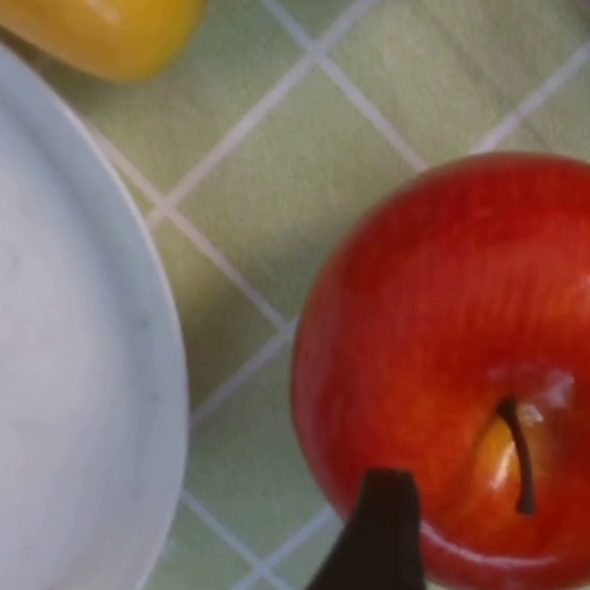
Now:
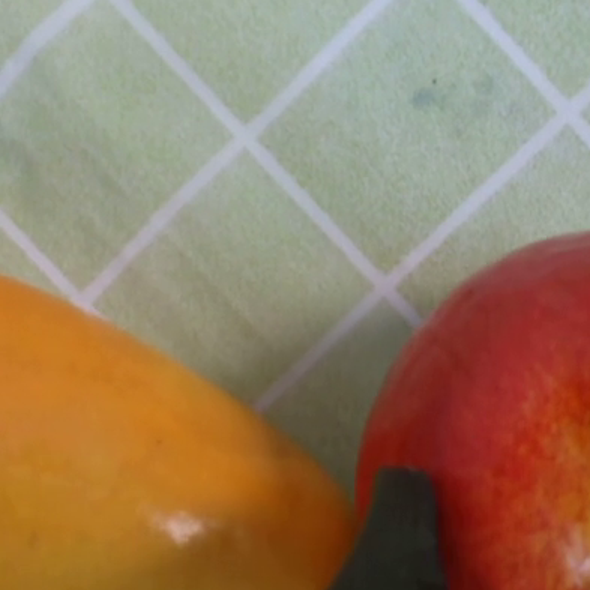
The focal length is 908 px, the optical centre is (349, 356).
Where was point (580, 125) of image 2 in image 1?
out of view
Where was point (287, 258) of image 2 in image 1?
out of view
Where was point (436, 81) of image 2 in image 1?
out of view
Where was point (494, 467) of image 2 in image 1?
moved
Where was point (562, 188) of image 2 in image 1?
out of view
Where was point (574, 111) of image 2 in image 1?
out of view
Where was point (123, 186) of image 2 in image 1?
out of view
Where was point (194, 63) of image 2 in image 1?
out of view
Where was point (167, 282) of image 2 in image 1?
out of view
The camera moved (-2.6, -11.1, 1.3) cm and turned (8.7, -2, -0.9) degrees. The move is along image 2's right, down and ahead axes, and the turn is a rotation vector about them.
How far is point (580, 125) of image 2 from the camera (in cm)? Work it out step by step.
Match in image 1: out of view, so can't triangulate
Estimated depth ≈ 17.4 cm
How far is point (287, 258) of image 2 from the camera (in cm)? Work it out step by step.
Match in image 1: out of view, so can't triangulate
Estimated depth ≈ 18.2 cm
